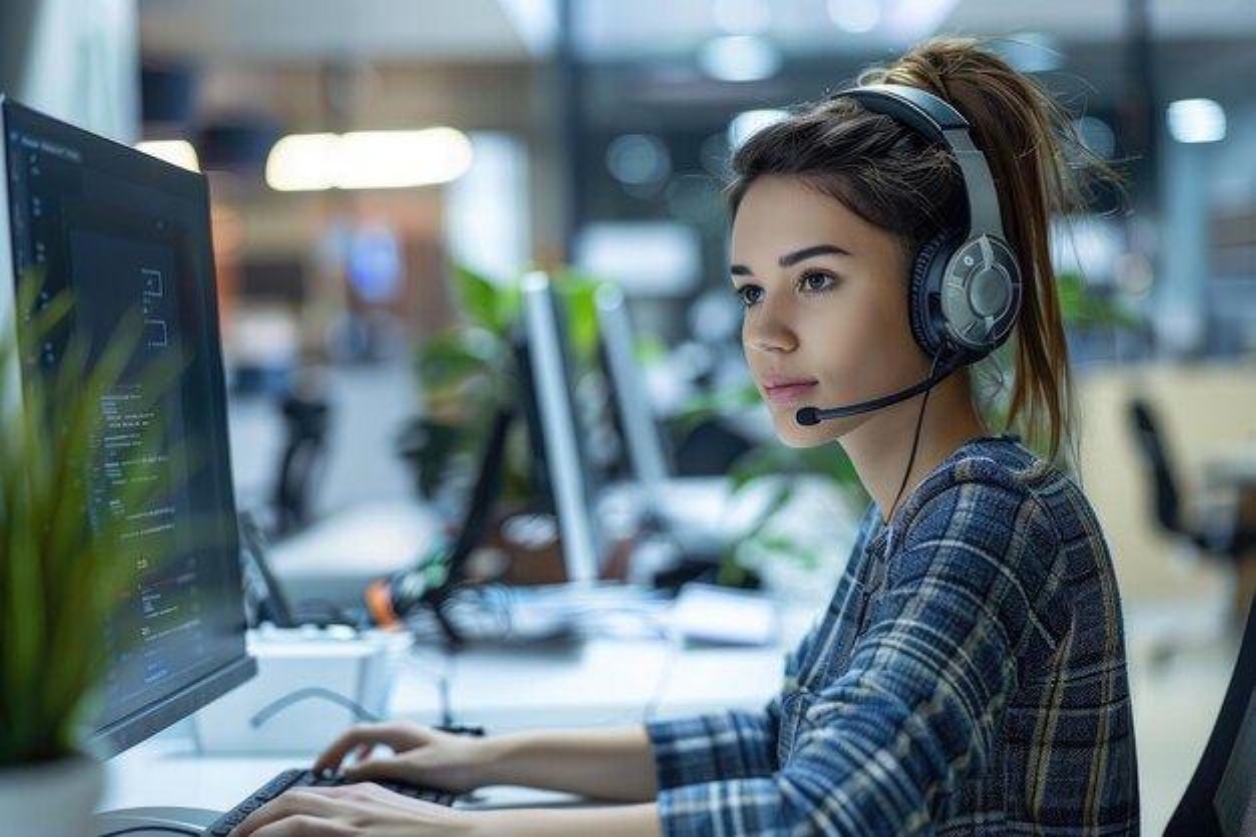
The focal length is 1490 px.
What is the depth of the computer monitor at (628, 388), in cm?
270.1
